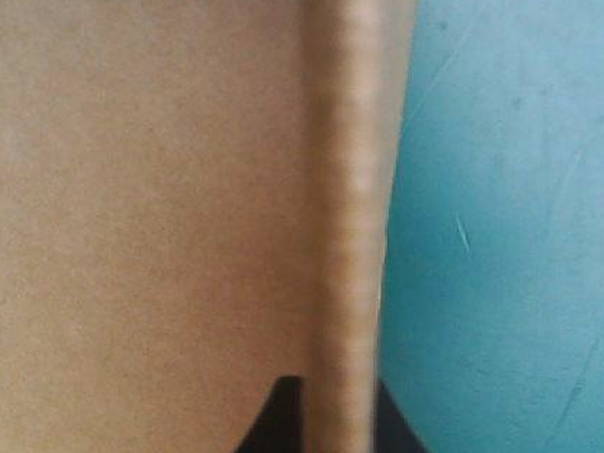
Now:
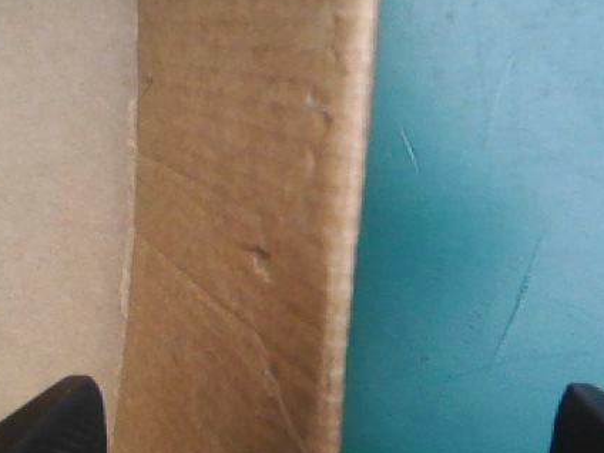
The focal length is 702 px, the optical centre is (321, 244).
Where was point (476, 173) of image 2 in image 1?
[533, 267]
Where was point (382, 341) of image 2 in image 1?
[421, 433]
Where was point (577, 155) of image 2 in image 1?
out of view
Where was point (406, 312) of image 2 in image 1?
[448, 405]
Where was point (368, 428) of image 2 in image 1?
out of view
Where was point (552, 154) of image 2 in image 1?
out of view
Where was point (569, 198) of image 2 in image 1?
out of view
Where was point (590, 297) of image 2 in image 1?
out of view
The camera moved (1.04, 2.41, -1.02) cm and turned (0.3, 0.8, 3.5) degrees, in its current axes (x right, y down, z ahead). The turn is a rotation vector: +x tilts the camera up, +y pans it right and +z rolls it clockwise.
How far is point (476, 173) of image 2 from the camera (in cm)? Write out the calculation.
In image 1: (533, 267)
Lens distortion: small
Without the rotation = (533, 267) rotated by (-0.3, -0.8, -3.5) degrees = (523, 258)
Parallax in y = 258 - 173 = 85 px
Pixels from centre = 258 - 244 = 14 px
Depth = (focal length * move down - pixels from centre * move ahead) / parallax = (702 * 2.41 - 14 * (-1.02)) / 85 = (1691.82 - (-14.28)) / 85 = 1706.1 / 85 = 20.1 cm
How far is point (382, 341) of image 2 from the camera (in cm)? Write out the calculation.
In image 1: (421, 433)
Lens distortion: small
Without the rotation = (421, 433) rotated by (-0.3, -0.8, -3.5) degrees = (423, 430)
Parallax in y = 430 - 341 = 89 px
Pixels from centre = 430 - 244 = 186 px
Depth = (focal length * move down - pixels from centre * move ahead) / parallax = (702 * 2.41 - 186 * (-1.02)) / 89 = (1691.82 - (-189.72)) / 89 = 1881.54 / 89 = 21.1 cm
